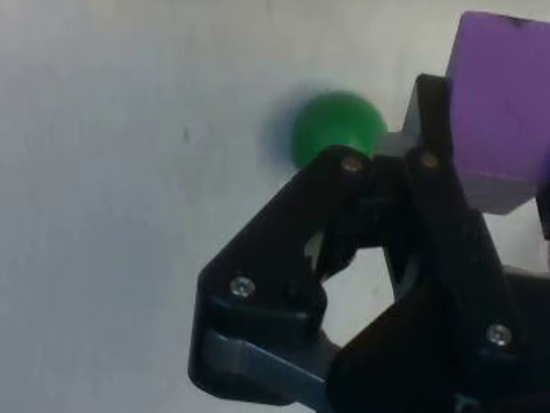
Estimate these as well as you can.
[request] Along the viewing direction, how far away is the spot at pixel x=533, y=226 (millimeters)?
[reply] 455 mm.
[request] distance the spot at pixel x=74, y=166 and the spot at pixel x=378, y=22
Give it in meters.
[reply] 0.15 m.
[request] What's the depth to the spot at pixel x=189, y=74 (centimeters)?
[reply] 41 cm.
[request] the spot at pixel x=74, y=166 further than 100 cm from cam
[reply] No.
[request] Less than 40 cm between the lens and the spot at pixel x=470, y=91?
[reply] Yes.
